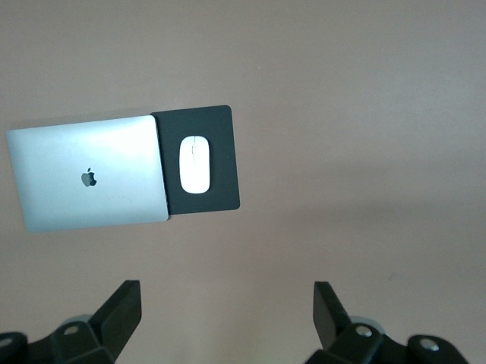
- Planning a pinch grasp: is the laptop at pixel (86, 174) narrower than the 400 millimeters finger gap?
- yes
